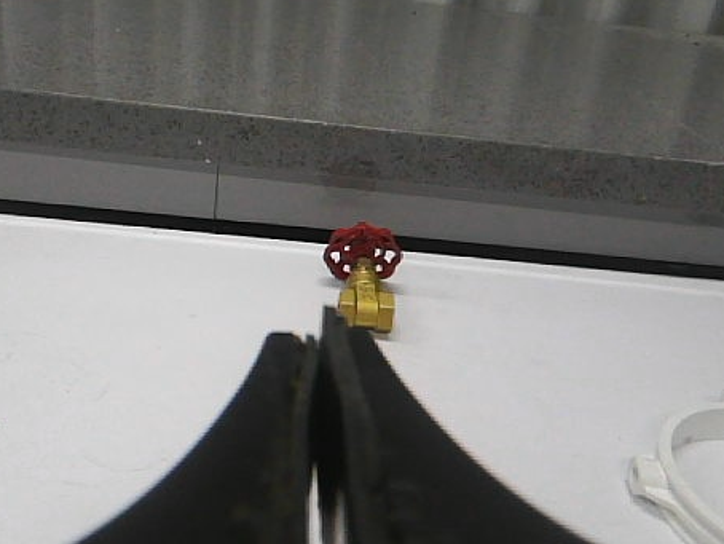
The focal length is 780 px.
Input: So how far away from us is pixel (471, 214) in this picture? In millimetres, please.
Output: I'd say 599 mm.
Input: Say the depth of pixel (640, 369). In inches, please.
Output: The camera is 19.8 in from pixel (640, 369).
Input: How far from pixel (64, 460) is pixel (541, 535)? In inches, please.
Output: They're about 13.3 in apart.
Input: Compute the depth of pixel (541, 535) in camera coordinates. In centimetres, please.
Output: The depth is 7.1 cm.
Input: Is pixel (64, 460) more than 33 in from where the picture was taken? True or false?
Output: false
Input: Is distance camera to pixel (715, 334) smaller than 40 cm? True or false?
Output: false
